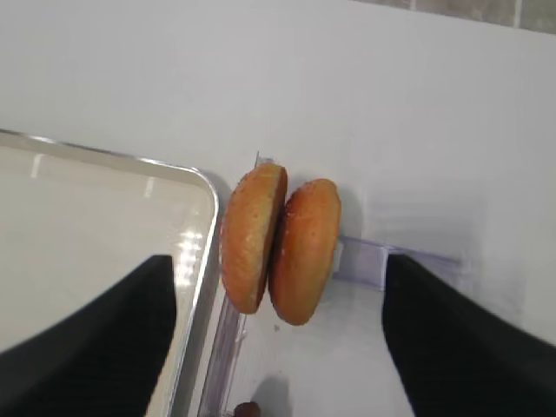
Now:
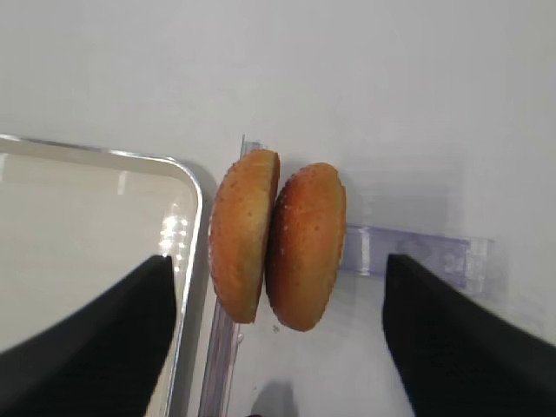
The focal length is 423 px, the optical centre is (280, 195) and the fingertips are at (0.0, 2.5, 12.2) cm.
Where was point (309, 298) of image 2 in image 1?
[304, 294]
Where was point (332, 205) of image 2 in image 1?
[327, 214]
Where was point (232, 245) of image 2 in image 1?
[239, 241]
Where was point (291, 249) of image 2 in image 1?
[290, 250]
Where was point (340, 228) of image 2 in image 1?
[333, 235]
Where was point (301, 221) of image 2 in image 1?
[300, 227]
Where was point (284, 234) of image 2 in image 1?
[285, 237]
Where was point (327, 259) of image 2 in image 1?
[321, 260]
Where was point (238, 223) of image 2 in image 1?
[245, 223]
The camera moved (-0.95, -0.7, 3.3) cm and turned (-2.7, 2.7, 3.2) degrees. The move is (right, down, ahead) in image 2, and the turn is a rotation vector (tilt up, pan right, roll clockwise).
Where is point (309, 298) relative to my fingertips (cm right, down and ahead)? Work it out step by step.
In image 1: (304, 294)
Lens distortion: small
With the camera's turn undone = (304, 294) rotated by (2.7, -2.7, -3.2) degrees = (289, 272)
Shift in y = 272 - 298 = -26 px
Pixels from centre = 272 - 195 = 77 px
Depth = (focal length * move down - pixels from centre * move ahead) / shift = (423 * (-0.7) - 77 * 3.3) / (-26) = (-296.1 - 254.1) / (-26) = -550.2 / (-26) = 21.2 cm
Right of the camera = (x - centre x) * depth / focal length = (309 - 280) * 21.2 / 423 = 1.5 cm
Down from the camera = (y - centre y) * depth / focal length = (298 - 195) * 21.2 / 423 = 5.2 cm
From the fingertips = (right, down, depth) - fingertips = (1.5, 5.2, 21.2) - (0.0, 2.5, 12.2) = (1.5, 2.7, 9.0) cm
Would closing now pinch that exact spot? no
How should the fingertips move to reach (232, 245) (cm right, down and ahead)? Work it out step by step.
In image 1: (239, 241)
Lens distortion: small
With the camera's turn undone = (239, 241) rotated by (2.7, -2.7, -3.2) degrees = (221, 224)
Shift in y = 224 - 245 = -21 px
Pixels from centre = 224 - 195 = 29 px
Depth = (focal length * move down - pixels from centre * move ahead) / shift = (423 * (-0.7) - 29 * 3.3) / (-21) = (-296.1 - 95.7) / (-21) = -391.8 / (-21) = 18.7 cm
Right of the camera = (x - centre x) * depth / focal length = (232 - 280) * 18.7 / 423 = -2.1 cm
Down from the camera = (y - centre y) * depth / focal length = (245 - 195) * 18.7 / 423 = 2.2 cm
From the fingertips = (right, down, depth) - fingertips = (-2.1, 2.2, 18.7) - (0.0, 2.5, 12.2) = (-2.1, -0.3, 6.5) cm
Would closing now pinch that exact spot? no
